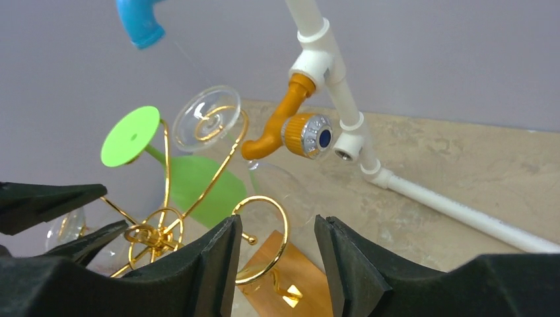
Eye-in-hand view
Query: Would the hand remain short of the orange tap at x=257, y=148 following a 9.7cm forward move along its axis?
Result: Yes.
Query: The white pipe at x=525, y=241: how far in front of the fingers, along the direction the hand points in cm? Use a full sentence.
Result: Counting only the direction the gripper points, the white pipe at x=525, y=241 is ahead of the jaw tips by 11.5cm.
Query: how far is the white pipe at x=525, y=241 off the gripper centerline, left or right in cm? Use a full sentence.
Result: I need to move sideways to line up with the white pipe at x=525, y=241, and the move is 31.7cm to the right.
